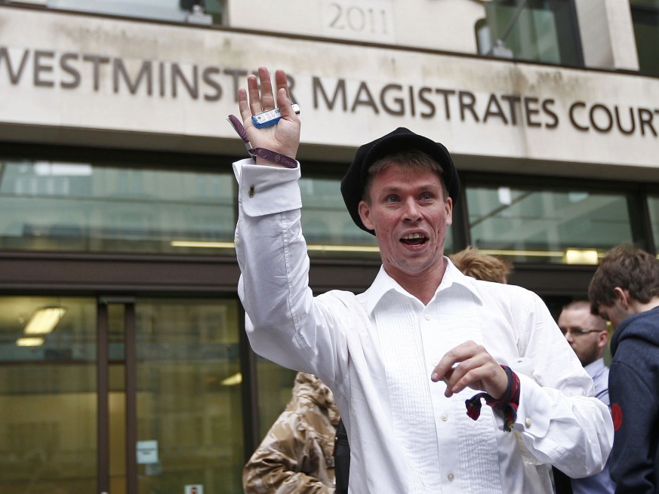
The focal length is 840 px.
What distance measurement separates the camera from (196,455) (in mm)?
7045

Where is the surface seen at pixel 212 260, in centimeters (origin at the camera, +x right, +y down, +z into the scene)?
(-101, 12, 730)

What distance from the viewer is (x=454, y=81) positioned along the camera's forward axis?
8048mm

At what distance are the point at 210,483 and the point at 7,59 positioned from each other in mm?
3809

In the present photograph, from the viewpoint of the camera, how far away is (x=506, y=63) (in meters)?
8.31

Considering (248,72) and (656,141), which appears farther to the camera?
(656,141)

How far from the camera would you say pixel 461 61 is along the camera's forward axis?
813cm

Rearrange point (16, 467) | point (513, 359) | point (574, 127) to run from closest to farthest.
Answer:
point (513, 359) → point (16, 467) → point (574, 127)

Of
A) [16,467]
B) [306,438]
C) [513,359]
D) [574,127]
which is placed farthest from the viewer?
[574,127]

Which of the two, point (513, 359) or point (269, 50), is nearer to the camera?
point (513, 359)

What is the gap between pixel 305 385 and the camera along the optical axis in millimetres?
3584

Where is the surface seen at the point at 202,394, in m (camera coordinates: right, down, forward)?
(-1.08, 1.26, 7.21)

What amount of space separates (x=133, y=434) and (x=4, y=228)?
1982 millimetres

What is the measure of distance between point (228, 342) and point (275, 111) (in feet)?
18.6

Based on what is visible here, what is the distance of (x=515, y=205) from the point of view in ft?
28.1

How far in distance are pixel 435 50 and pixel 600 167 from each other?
2074 mm

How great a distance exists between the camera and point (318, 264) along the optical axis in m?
7.62

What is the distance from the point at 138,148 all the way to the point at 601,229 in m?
4.82

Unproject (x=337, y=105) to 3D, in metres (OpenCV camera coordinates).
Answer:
(0.07, -1.27, 7.58)

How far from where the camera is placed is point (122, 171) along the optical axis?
7353mm

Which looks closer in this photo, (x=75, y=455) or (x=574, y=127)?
(x=75, y=455)

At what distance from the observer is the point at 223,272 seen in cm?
733

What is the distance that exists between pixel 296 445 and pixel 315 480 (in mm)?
170
